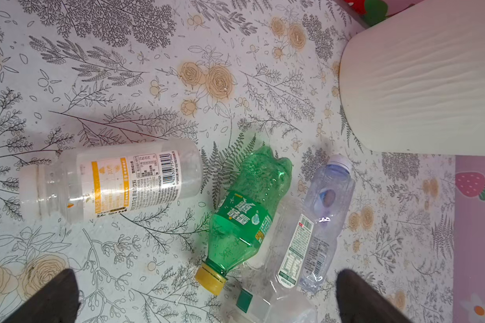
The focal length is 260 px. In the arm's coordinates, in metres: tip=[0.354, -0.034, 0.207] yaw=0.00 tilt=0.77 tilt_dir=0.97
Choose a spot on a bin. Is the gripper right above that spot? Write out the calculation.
Bin: at (435, 81)
Where the gripper would land: (110, 214)
Error right in the image ≈ 0.371 m
Error up in the image ≈ 0.147 m
Image right, in the arm's axes = (cos(yaw), sin(yaw)) = (cos(0.00), sin(0.00)) = (1.000, 0.000)
Image up, in the arm's axes = (-sin(yaw), cos(yaw)) = (0.000, 1.000)
Move = error right × image right + error up × image up = 0.371 × (1.000, 0.000) + 0.147 × (0.000, 1.000) = (0.371, 0.147) m
Target = tip + move = (0.354, -0.034) + (0.371, 0.147) = (0.725, 0.113) m
Length of the move = √(0.371² + 0.147²) = 0.399 m
Lined up (within 0.02 m)? 0.399 ≥ 0.02, so no
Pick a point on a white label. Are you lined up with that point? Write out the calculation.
White label: at (288, 253)
Where the gripper would land: (110, 214)
Error right in the image ≈ 0.186 m
Error up in the image ≈ -0.047 m
Image right, in the arm's axes = (cos(yaw), sin(yaw)) = (cos(0.00), sin(0.00)) = (1.000, 0.000)
Image up, in the arm's axes = (-sin(yaw), cos(yaw)) = (0.000, 1.000)
Move = error right × image right + error up × image up = 0.186 × (1.000, 0.000) + (-0.047) × (0.000, 1.000) = (0.186, -0.047) m
Target = tip + move = (0.354, -0.034) + (0.186, -0.047) = (0.540, -0.081) m
Length of the move = √(0.186² + (-0.047)²) = 0.192 m
Lined up (within 0.02 m)? 0.192 ≥ 0.02, so no
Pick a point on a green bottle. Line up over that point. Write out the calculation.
Green bottle: at (247, 211)
Where the gripper would land: (110, 214)
Error right in the image ≈ 0.128 m
Error up in the image ≈ -0.001 m
Image right, in the arm's axes = (cos(yaw), sin(yaw)) = (cos(0.00), sin(0.00)) = (1.000, 0.000)
Image up, in the arm's axes = (-sin(yaw), cos(yaw)) = (0.000, 1.000)
Move = error right × image right + error up × image up = 0.128 × (1.000, 0.000) + (-0.001) × (0.000, 1.000) = (0.128, -0.001) m
Target = tip + move = (0.354, -0.034) + (0.128, -0.001) = (0.482, -0.035) m
Length of the move = √(0.128² + (-0.001)²) = 0.128 m
Lined up already (within 0.02 m)? 0.128 ≥ 0.02, so no
